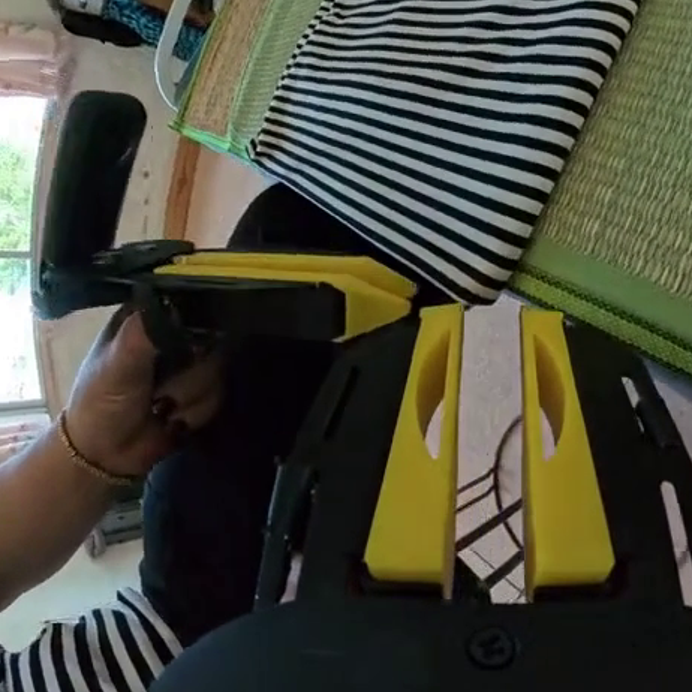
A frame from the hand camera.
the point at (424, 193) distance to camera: 0.275 m
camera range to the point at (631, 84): 0.163 m
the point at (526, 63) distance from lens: 0.205 m
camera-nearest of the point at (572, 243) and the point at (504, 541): The point at (572, 243)
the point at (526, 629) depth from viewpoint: 0.045 m
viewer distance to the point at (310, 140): 0.395 m
